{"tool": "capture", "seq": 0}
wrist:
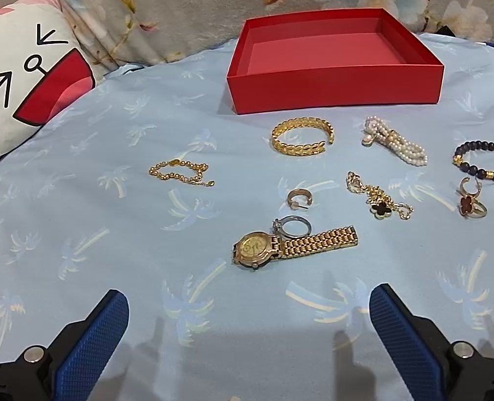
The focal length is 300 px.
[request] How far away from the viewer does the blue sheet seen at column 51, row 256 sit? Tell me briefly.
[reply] Depth: 20.2 centimeters.
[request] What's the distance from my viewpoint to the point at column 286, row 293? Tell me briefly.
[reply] Its depth is about 15.5 centimeters.
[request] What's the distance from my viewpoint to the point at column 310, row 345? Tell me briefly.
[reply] The point at column 310, row 345 sits about 13.0 centimeters away.
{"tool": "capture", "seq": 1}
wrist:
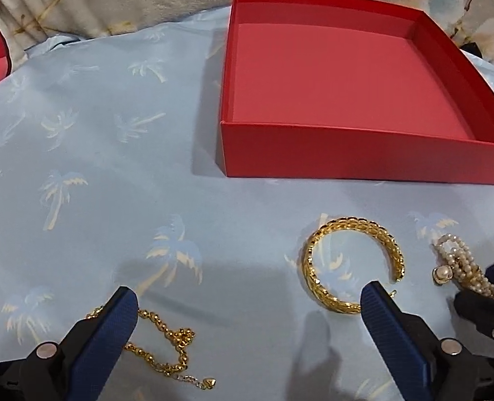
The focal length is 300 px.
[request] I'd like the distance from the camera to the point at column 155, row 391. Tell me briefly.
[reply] It's roughly 11.0 centimeters from the lens.
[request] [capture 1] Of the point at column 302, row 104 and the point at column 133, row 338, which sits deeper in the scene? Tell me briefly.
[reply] That would be the point at column 302, row 104.
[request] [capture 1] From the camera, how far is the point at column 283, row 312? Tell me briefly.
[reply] 13.8 centimeters from the camera.
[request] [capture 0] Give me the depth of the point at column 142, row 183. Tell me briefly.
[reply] Somewhere near 25.5 centimeters.
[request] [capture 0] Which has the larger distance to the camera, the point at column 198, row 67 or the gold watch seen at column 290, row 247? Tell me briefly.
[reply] That would be the point at column 198, row 67.
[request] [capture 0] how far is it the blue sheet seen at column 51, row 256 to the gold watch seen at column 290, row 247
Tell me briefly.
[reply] Around 18.6 centimeters, point to point.
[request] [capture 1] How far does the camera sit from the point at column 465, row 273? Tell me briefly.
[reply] Looks like 14.3 centimeters.
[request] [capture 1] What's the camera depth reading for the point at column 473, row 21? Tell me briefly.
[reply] The camera is 31.4 centimeters from the point at column 473, row 21.
